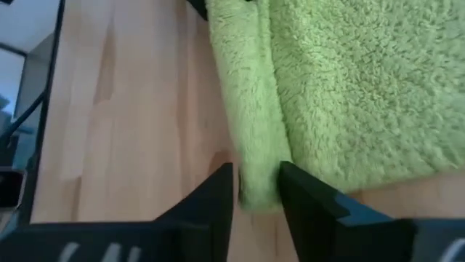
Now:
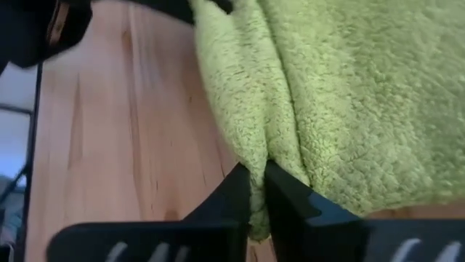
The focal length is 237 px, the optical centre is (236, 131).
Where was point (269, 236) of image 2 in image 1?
on the gripper
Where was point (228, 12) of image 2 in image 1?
out of view
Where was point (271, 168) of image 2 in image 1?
on the gripper
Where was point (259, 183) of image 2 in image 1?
moved
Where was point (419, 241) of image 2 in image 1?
on the gripper
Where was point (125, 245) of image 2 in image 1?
on the gripper
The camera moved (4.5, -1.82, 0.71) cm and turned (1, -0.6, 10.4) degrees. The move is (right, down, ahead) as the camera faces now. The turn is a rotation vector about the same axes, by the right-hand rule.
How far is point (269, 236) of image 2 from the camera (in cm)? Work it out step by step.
Match in image 1: it moves with the camera, so can't triangulate
Depth ≈ 9.3 cm
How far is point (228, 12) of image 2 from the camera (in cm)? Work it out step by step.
Match in image 1: out of view, so can't triangulate
Depth ≈ 12.7 cm
